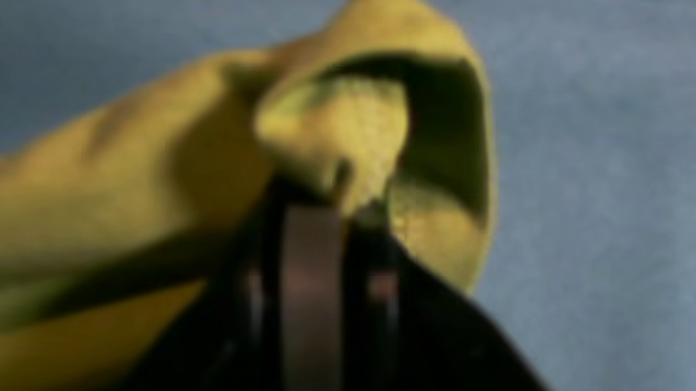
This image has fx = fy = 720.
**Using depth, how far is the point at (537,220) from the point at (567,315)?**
2.3 cm.

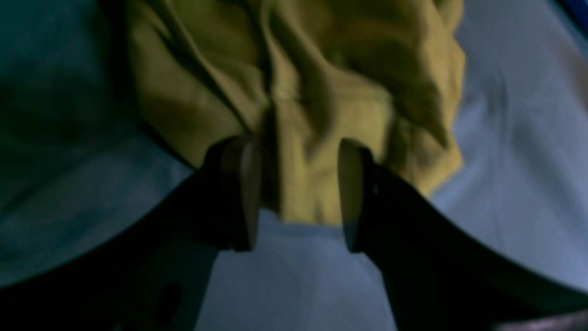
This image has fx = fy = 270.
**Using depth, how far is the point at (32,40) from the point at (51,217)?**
10.8 cm.

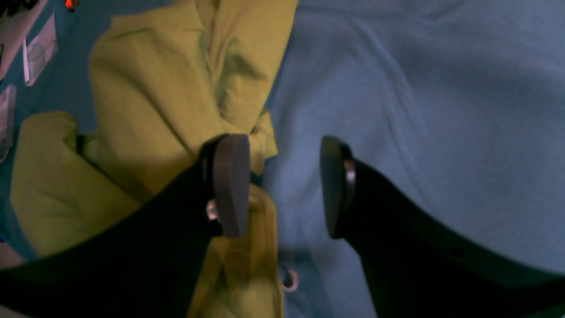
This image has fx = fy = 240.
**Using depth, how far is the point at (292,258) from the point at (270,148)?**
9.1 cm.

